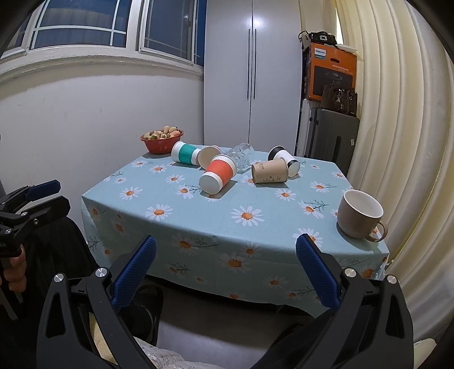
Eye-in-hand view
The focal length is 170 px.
Q1. teleop here, will the brown cup at column 273, row 171 fit between the pads at 3.9 centimetres open? (yes/no)
A1. no

Q2. What length does the brown cup at column 273, row 171 have, in centimetres?
A2. My estimate is 9.9 centimetres.

Q3. Identify whichever of the brown cup at column 273, row 171 and the beige mug at column 360, row 213 lies farther from the camera.
A3. It's the brown cup.

